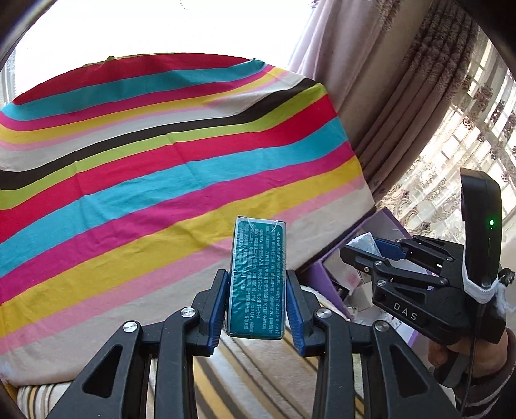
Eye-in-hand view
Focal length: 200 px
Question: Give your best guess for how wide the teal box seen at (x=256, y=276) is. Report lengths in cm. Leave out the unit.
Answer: 3.0

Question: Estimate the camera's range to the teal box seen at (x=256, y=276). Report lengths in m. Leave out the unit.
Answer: 0.103

